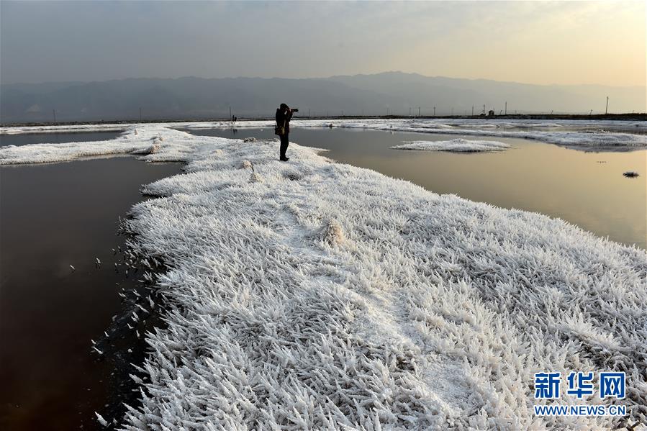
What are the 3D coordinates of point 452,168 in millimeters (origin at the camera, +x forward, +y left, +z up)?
(23234, -9155, 3324)

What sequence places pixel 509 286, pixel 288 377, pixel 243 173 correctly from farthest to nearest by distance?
pixel 243 173
pixel 509 286
pixel 288 377

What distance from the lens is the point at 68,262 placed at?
28.7ft

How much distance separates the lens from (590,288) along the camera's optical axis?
21.0 ft

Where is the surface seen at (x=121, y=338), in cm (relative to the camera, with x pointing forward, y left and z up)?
(590, 365, -222)

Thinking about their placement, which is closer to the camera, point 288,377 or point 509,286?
point 288,377

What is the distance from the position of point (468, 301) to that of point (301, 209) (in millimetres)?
6957

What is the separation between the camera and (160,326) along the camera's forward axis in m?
6.21

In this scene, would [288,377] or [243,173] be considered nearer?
[288,377]

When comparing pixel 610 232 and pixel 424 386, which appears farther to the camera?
pixel 610 232

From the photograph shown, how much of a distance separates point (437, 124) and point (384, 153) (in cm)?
5396

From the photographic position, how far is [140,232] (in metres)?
10.8

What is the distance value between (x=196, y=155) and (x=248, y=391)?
28.1 metres

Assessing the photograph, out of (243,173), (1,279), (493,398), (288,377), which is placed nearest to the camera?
(493,398)

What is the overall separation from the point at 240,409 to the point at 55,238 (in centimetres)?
1003

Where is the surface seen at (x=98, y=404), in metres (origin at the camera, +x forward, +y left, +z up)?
(4.51, 3.10, -2.60)

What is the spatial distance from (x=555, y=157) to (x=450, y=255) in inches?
1029

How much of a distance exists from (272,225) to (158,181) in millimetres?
11185

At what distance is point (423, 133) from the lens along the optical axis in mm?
56844

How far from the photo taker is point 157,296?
7215 mm

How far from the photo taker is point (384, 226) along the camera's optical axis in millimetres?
9891

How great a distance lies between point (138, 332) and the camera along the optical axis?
6070 millimetres

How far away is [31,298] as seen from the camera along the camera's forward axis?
7.09 m
